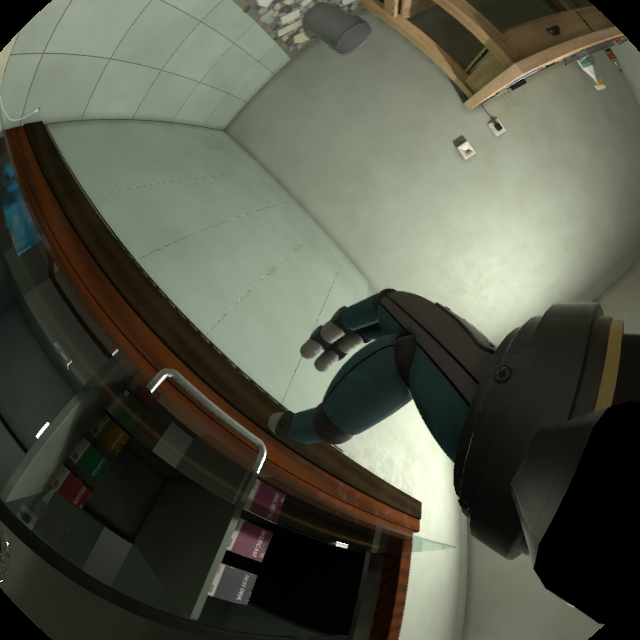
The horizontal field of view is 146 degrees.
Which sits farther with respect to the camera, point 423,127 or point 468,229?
point 468,229

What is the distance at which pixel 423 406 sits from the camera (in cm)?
6.2

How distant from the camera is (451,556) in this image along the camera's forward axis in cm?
65.4

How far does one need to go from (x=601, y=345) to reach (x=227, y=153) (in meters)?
1.419

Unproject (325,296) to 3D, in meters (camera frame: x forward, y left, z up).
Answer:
(0.980, -0.022, 0.092)

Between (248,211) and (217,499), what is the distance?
95.4 centimetres

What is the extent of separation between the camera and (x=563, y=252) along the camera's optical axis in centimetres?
105.3

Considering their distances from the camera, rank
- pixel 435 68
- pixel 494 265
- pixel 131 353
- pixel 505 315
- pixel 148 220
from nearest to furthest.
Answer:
pixel 131 353 → pixel 148 220 → pixel 435 68 → pixel 494 265 → pixel 505 315

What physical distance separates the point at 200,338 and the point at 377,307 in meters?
0.418

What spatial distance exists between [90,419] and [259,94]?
1.702 meters

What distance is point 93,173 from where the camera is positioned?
0.383m

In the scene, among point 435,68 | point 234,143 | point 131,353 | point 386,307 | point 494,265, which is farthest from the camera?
point 494,265

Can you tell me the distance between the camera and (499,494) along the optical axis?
2.7cm

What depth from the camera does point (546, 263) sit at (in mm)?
1133

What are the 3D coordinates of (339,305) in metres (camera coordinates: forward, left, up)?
(1.033, -0.080, 0.060)

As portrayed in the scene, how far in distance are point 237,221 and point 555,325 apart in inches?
34.99

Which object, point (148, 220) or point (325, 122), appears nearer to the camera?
point (148, 220)

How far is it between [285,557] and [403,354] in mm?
1035

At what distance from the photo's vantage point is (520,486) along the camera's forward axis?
19mm

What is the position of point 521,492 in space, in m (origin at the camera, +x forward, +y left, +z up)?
(0.017, -0.023, -0.020)

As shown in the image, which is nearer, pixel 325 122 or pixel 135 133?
pixel 135 133

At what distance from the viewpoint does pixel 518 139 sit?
0.827m

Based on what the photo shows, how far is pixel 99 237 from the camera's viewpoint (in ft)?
1.135
